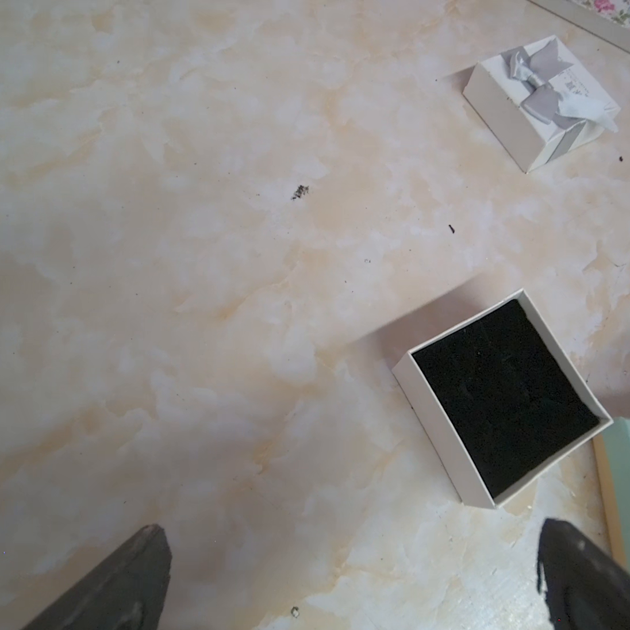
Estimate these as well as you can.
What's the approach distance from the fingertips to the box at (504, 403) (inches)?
3.5 inches

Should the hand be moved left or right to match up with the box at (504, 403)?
Right

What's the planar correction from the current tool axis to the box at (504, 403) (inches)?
Right 2.9 inches and down 1.0 inches

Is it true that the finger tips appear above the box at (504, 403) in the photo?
No

